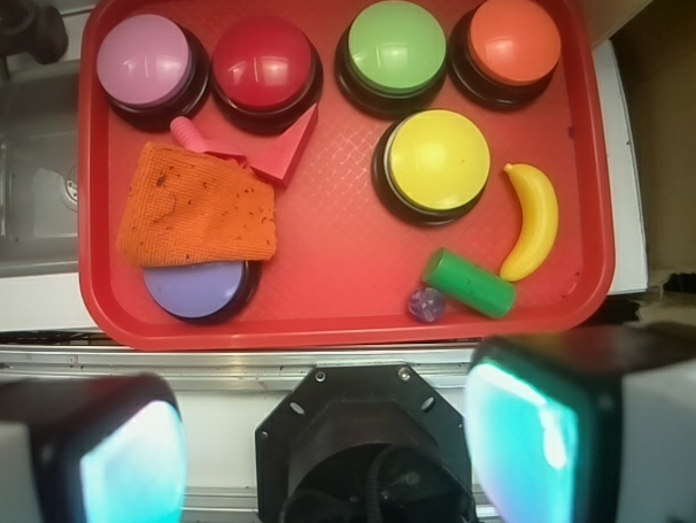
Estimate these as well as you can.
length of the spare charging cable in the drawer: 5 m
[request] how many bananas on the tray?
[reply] There is one banana on the tray.
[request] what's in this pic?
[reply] A red tray holding several colored push buttons, an orange cloth and a few small toy-like items, seen from above with gripper parts at the bottom.
[request] The small curved yellow banana near (532, 220) from the green cylinder near (470, 283), distance? Use m.
[reply] 0.069
[request] quick q: the red tray near (347, 324) under 0.5m from the cam? Return a boolean.
[reply] True
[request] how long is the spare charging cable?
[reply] The spare charging cable is 5 m long.
[request] Tell me the depth offset from the orange cloth near (198, 206) to the small purple ball near (425, 304). Use m.
[reply] 0.042
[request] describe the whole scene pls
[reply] A red tray sits on a white surface next to a grey sink, with round colored buttons on black bases spread across it. An orange cloth partly covers one of the buttons, and there are also a yellow banana, a green cylinder and a pink object on the tray. Dark gripper parts with glowing bluish faces show at the bottom of the frame.
[request] Is the spot at pixel (253, 490) nearer than 0.5m to the camera or not? Return a boolean.
[reply] True
